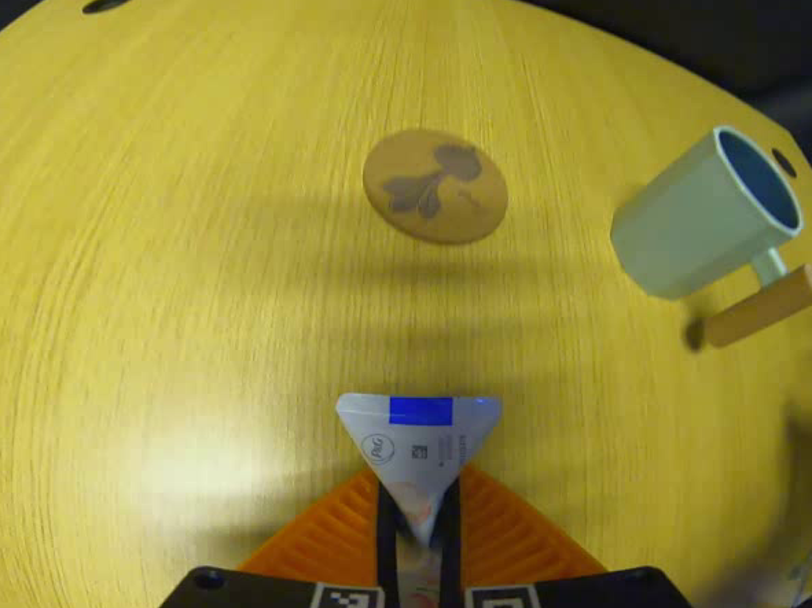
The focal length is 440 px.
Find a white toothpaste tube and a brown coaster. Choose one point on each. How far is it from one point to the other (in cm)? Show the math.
White toothpaste tube: at (418, 433), depth ≈ 12.2 cm
Brown coaster: at (436, 185), depth ≈ 23.3 cm
Gap in the image plane ≈ 11.3 cm
Depth gap = 23.3 - 12.2 = 11.1 cm
Straight-line distance = √(gap in the image plane² + depth gap²) = √(11.3² + 11.1²) = 15.8 cm
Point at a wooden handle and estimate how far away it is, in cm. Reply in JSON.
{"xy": [796, 293], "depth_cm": 15.2}
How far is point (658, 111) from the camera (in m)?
0.351
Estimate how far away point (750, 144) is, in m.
0.178
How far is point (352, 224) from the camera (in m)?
0.215
